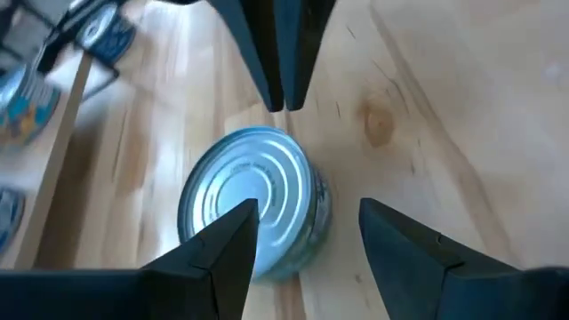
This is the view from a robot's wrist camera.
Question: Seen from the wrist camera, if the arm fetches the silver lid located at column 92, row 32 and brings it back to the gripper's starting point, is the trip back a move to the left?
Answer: no

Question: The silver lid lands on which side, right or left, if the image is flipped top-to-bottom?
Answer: left

